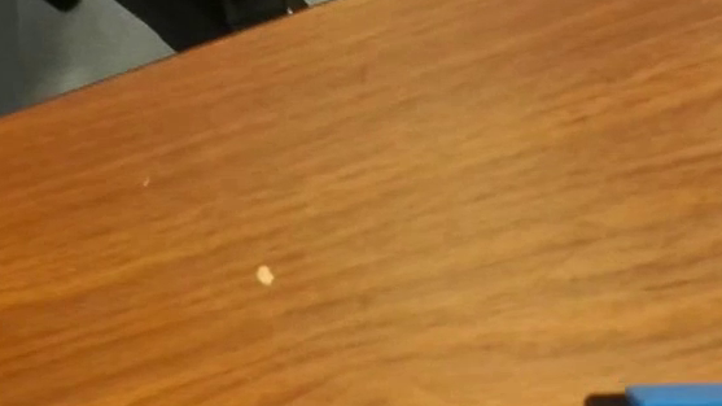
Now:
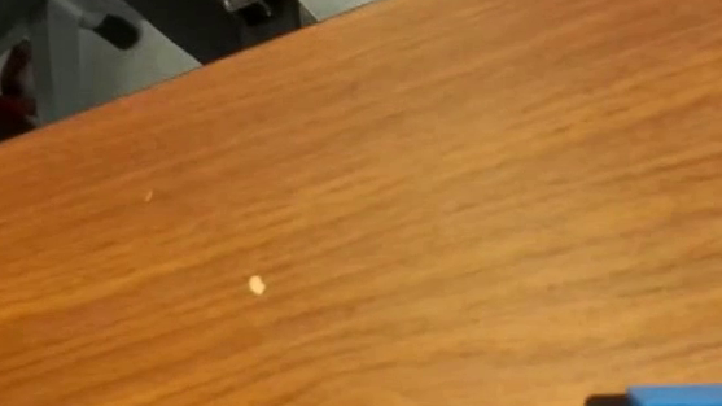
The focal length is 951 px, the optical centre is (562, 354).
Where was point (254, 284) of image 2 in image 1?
[263, 274]
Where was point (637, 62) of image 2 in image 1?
[658, 51]
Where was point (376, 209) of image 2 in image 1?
[390, 198]
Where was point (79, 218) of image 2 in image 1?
[71, 203]
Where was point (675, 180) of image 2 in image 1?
[700, 172]
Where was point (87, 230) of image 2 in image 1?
[80, 216]
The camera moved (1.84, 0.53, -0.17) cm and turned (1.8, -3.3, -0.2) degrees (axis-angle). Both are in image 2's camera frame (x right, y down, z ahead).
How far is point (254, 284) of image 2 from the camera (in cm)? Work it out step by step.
In image 1: (263, 274)
Lens distortion: small
With the camera's turn undone = (263, 274) rotated by (-1.8, 3.3, 0.2) degrees = (323, 304)
Shift in x = 323 - 254 = 69 px
Pixels from centre = 323 - 562 = -239 px
Depth = (focal length · move right - pixels from centre · move ahead) / shift = (951 · 1.84 - (-239) · (-0.17)) / 69 = (1749.84 - 40.63) / 69 = 1709.21 / 69 = 24.8 cm
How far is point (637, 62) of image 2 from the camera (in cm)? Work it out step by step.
In image 1: (658, 51)
Lens distortion: small
With the camera's turn undone = (658, 51) rotated by (-1.8, 3.3, 0.2) degrees = (714, 82)
Shift in x = 714 - 637 = 77 px
Pixels from centre = 714 - 562 = 152 px
Depth = (focal length · move right - pixels from centre · move ahead) / shift = (951 · 1.84 - 152 · (-0.17)) / 77 = (1749.84 - (-25.84)) / 77 = 1775.68 / 77 = 23.1 cm
